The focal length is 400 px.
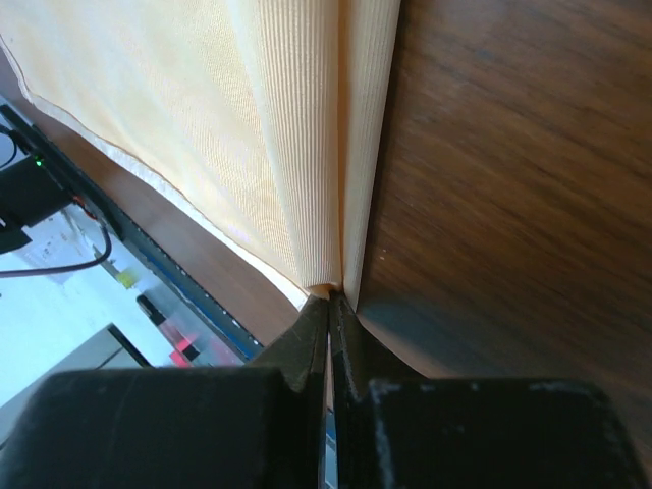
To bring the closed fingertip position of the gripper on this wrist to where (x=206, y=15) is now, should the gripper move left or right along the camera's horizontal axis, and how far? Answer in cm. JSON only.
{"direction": "left", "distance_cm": 2.9}

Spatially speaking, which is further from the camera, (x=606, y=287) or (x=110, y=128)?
(x=110, y=128)

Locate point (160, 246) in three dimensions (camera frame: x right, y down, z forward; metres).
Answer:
(-0.158, -0.004, 0.364)

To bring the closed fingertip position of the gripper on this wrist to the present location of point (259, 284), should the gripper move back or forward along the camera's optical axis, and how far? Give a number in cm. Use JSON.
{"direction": "forward", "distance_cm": 6.8}

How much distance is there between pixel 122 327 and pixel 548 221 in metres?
2.737

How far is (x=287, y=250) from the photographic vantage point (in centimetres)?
14.4

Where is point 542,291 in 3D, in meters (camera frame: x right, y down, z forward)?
(0.041, 0.008, 0.079)

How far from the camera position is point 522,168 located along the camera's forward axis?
0.064 meters

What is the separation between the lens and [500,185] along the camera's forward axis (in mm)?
70

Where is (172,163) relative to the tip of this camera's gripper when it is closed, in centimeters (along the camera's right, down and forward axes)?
(-6.8, -5.6, 2.3)

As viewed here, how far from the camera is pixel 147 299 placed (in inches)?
34.29

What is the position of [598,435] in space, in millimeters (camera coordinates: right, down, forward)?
(20, 14, 30)

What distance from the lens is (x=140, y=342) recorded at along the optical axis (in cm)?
242.0

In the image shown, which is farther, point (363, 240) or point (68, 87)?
point (68, 87)

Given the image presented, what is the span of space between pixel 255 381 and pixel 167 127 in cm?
14.5

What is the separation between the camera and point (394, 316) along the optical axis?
0.425 feet

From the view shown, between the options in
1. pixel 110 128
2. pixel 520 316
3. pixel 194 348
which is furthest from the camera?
pixel 194 348

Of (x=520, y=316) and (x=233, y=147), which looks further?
(x=233, y=147)

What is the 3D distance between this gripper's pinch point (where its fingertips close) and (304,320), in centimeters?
3.9

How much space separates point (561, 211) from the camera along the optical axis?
2.54 inches

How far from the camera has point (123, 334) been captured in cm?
242.6

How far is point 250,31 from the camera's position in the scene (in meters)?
0.080

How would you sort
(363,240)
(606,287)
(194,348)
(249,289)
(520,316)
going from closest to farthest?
(606,287)
(520,316)
(363,240)
(249,289)
(194,348)

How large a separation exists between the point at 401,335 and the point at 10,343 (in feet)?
9.070

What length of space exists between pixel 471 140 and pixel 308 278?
73 mm

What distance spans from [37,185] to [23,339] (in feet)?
7.730

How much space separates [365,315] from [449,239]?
0.213 ft
